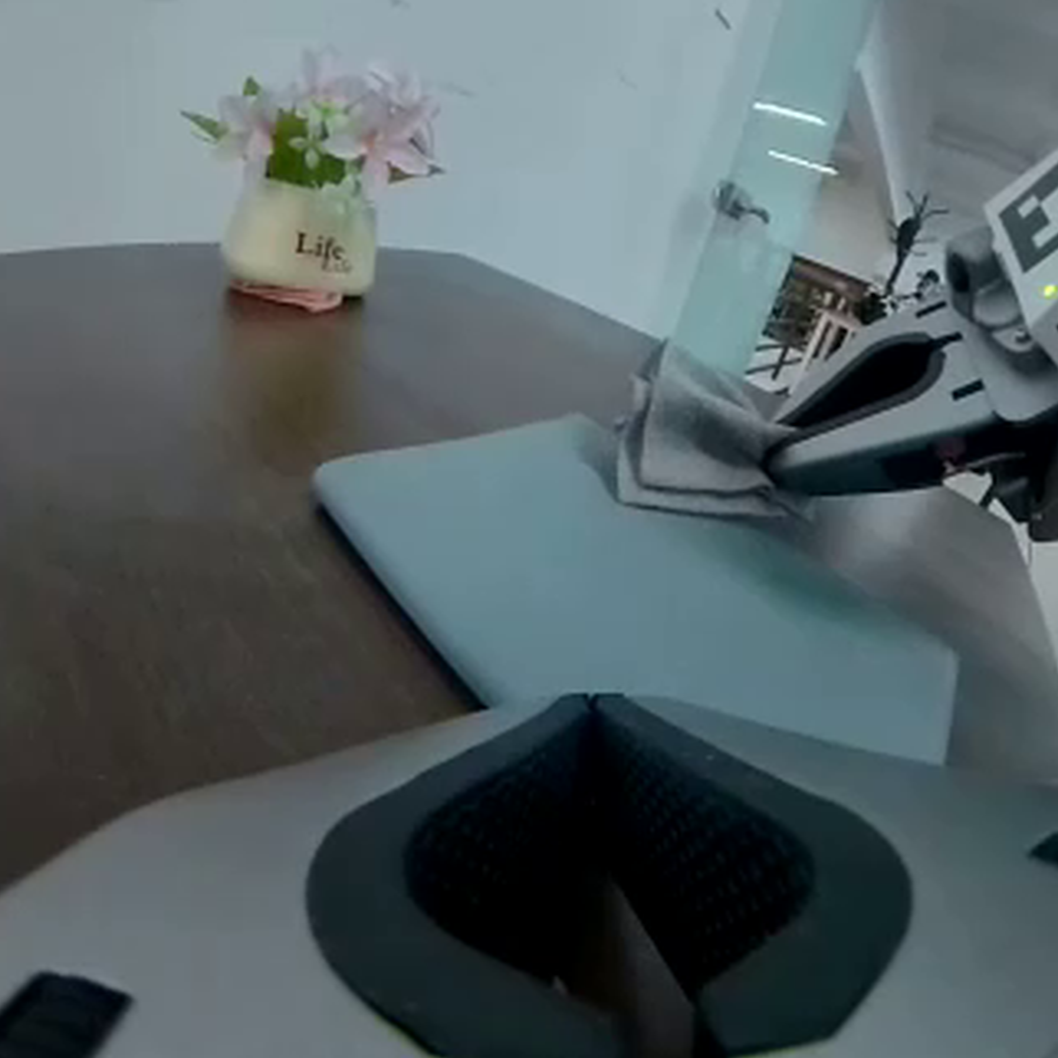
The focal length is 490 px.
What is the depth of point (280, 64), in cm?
41.3
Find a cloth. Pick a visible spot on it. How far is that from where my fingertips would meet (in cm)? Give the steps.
Where the fingertips would meet: at (626, 689), depth ≈ 11.0 cm
Cloth: at (698, 432), depth ≈ 21.8 cm
Forward = object depth - fingertip depth = 21.8 - 11.0 = 10.8 cm
Right of the fingertips ≈ 3.9 cm
Down from the fingertips ≈ -6.7 cm
Distance = √(forward² + right² + down²) = √(10.8² + 3.9² + (-6.7)²) = 13.3 cm
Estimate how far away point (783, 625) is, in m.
0.17
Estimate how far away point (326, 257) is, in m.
0.35
